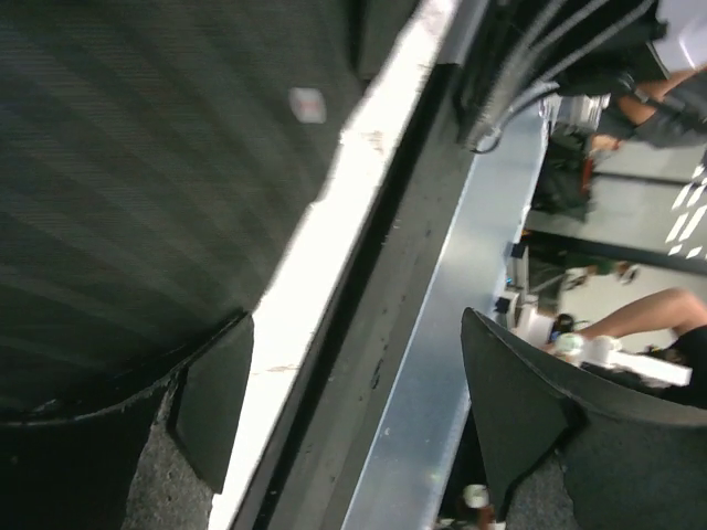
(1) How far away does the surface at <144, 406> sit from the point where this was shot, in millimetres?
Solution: approx. 75mm
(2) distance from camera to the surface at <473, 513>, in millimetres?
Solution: approx. 926mm
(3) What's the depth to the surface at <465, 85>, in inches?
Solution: approx. 14.5in
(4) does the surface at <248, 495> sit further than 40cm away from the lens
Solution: no
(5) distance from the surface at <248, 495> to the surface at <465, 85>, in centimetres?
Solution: approx. 34.4cm
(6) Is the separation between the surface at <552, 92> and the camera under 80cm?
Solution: yes
